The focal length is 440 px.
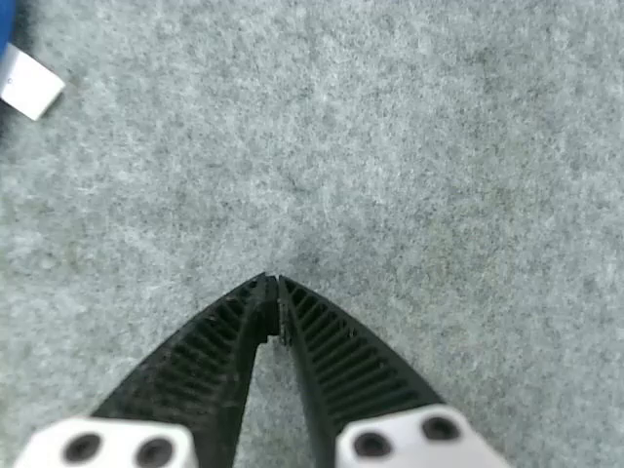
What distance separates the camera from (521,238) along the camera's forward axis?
0.145m

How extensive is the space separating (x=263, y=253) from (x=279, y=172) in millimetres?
25

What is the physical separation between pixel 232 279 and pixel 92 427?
0.063 metres

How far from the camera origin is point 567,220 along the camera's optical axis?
14.7 centimetres

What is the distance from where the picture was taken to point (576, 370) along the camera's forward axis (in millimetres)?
146

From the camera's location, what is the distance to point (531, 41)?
5.80 inches

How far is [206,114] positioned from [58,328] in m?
0.075

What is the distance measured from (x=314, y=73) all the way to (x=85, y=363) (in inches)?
4.31

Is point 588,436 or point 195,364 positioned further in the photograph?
point 588,436

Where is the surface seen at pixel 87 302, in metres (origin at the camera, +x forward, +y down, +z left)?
(0.128, 0.021, 0.063)

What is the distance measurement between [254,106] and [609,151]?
11.9 centimetres

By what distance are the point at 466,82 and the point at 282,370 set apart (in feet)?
0.356

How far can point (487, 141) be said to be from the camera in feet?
0.473

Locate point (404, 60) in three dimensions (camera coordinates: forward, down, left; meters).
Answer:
(0.141, -0.053, -0.031)

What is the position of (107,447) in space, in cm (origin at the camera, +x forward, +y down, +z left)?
(7.1, 3.5, 3.2)

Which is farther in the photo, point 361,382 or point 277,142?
point 277,142

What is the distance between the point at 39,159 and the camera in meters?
0.128

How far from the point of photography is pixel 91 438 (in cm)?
7.4

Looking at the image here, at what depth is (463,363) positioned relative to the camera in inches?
5.56

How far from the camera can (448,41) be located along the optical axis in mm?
144

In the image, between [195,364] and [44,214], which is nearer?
[195,364]
